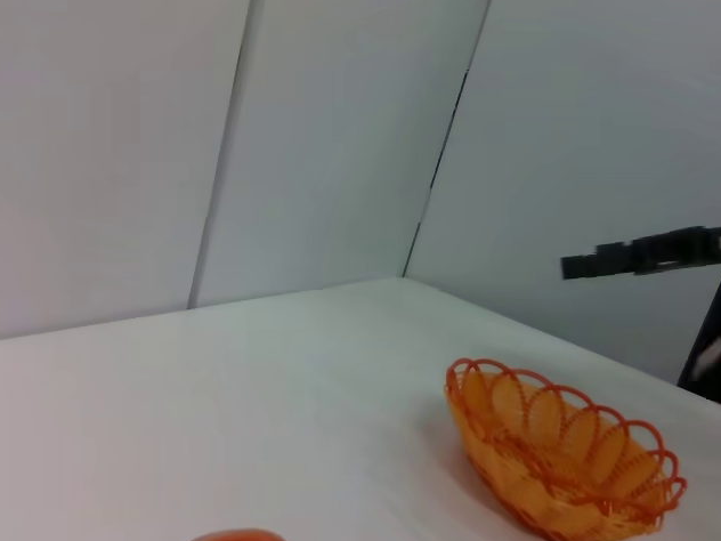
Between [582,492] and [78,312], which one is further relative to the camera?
[78,312]

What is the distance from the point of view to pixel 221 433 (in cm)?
41.9

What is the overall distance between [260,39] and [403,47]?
23.6cm

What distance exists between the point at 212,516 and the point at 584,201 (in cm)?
65.0

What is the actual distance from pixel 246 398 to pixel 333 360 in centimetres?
12.7

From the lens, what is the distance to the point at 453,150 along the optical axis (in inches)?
36.74

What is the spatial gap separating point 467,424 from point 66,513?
22.4 centimetres

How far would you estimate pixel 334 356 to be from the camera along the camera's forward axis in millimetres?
592

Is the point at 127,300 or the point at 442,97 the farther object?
the point at 442,97

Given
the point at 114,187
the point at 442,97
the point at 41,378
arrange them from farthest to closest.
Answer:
the point at 442,97
the point at 114,187
the point at 41,378

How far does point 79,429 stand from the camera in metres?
0.382

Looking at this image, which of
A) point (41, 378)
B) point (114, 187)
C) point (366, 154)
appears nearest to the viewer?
point (41, 378)

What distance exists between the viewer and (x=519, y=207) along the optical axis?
2.934ft

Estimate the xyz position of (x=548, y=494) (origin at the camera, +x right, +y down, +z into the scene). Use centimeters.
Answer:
(9.9, 11.9, 37.2)

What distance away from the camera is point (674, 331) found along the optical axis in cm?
81.9

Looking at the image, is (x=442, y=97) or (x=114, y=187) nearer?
(x=114, y=187)

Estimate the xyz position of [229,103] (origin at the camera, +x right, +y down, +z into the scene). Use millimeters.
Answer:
(-105, -135, 560)

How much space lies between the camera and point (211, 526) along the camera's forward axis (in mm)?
334

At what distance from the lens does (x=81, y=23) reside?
1.407ft

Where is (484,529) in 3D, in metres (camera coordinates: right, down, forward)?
(0.070, 0.147, 0.399)

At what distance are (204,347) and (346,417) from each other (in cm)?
12.8

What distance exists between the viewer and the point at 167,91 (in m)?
0.503

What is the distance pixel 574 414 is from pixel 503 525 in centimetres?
12.4
